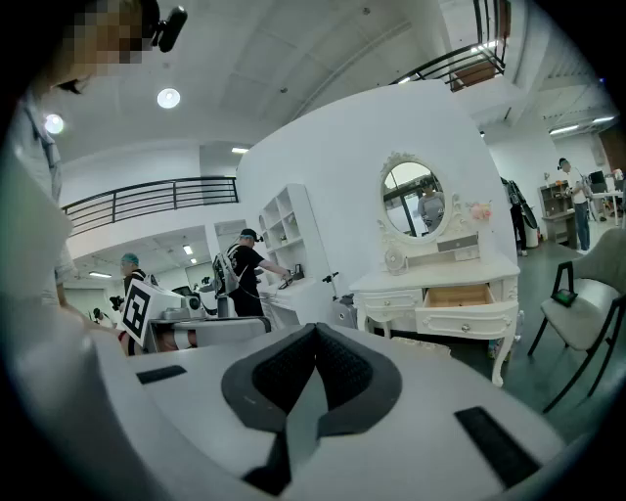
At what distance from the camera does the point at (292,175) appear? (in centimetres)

184.2 centimetres.

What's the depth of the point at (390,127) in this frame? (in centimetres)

88.0 centimetres.

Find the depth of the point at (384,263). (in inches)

42.6 inches.

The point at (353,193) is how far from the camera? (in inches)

50.8 inches.

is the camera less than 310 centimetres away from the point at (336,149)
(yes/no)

Yes.

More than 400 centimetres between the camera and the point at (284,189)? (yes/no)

No.

